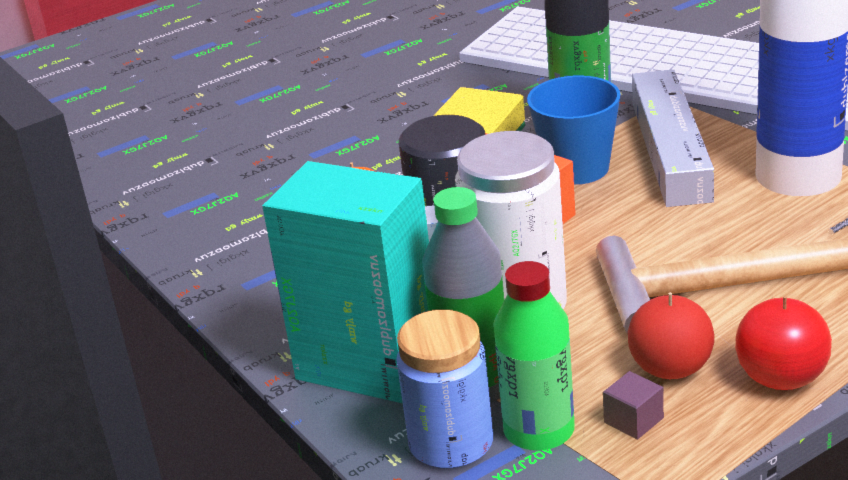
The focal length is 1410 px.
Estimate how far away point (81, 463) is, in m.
0.721
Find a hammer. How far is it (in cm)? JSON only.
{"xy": [709, 271], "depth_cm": 113.7}
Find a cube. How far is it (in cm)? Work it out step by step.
Position in the image: (633, 405)
Edge pixels: (604, 390), (661, 418)
Size in the image = √((661 - 604)² + (418 - 390)²) = 64 px
True size ≈ 4.8 cm
Depth = focal length × true size / size in the image = 1410 × 4.8 / 64 = 105.8 cm
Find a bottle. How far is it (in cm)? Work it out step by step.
Position in the image: (534, 361)
Edge pixels: (497, 358), (570, 353)
Size in the image = √((570 - 497)² + (358 - 353)²) = 73 px
True size ≈ 5.1 cm
Depth = focal length × true size / size in the image = 1410 × 5.1 / 73 = 98.5 cm
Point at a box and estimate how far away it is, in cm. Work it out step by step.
Position in the image: (348, 272)
Edge pixels: (343, 389), (346, 167)
Size in the image = √((346 - 343)² + (389 - 167)²) = 222 px
True size ≈ 17.3 cm
Depth = focal length × true size / size in the image = 1410 × 17.3 / 222 = 109.9 cm
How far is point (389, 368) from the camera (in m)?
1.054
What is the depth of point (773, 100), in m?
1.222
